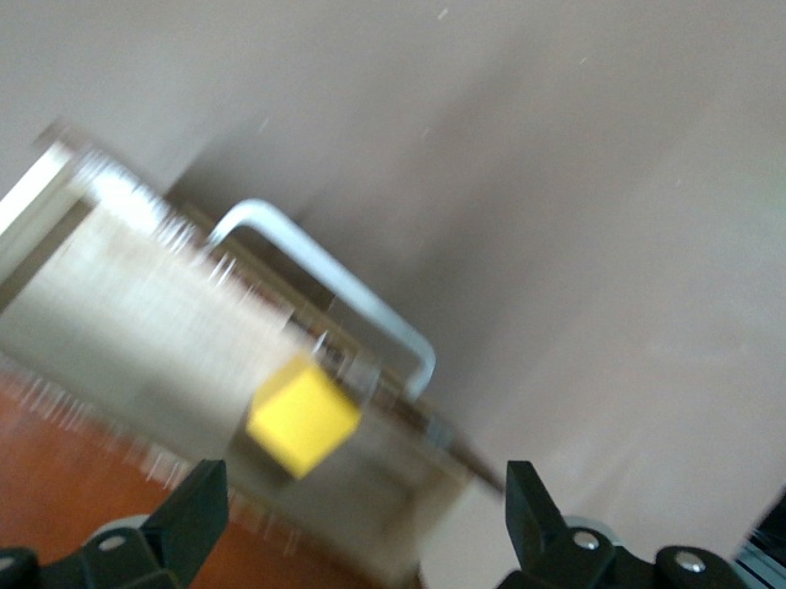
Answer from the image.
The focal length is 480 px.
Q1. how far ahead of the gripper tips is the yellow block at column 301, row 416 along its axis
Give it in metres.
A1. about 0.126 metres

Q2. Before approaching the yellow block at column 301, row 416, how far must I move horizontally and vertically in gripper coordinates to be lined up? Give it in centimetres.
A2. left: 4.8 centimetres, down: 2.1 centimetres

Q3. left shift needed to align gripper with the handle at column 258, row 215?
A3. yes

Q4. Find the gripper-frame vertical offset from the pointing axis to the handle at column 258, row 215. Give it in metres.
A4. up: 0.101 metres

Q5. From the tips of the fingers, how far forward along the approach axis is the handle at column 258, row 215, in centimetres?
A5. about 12.3 centimetres

